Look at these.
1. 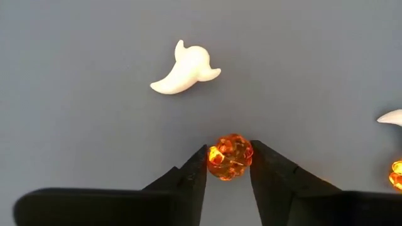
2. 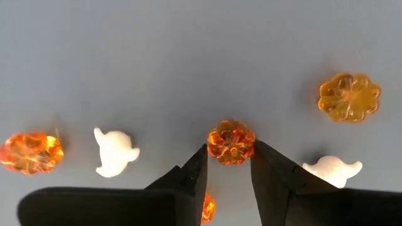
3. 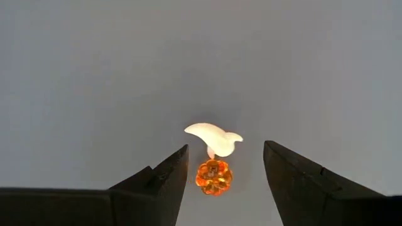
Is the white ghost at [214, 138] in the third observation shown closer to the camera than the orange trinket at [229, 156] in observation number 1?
no
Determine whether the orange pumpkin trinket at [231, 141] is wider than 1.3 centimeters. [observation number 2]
yes
